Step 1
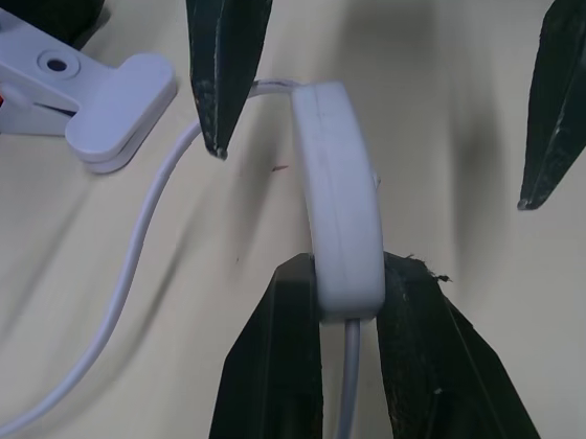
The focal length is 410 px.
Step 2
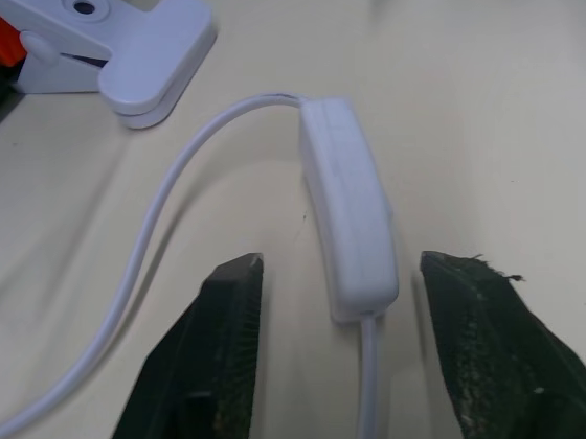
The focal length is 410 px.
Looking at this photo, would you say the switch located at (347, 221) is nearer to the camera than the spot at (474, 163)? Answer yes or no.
Yes.

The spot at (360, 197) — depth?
Approx. 3.6in.

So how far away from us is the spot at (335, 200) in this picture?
Approx. 3.6in.

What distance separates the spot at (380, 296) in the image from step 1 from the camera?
Approx. 3.0in.

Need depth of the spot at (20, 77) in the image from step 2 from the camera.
Approx. 7.8in.

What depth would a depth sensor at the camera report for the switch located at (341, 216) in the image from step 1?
Approx. 3.2in.

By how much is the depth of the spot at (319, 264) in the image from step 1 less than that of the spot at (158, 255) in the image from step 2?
2.1in.

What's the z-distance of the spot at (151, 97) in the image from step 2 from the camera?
Approx. 6.5in.

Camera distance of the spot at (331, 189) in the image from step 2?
Approx. 3.7in.

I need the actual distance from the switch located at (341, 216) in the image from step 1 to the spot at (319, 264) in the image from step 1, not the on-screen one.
Approx. 0.4in.

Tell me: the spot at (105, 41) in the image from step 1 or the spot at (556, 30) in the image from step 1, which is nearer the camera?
The spot at (556, 30) in the image from step 1.

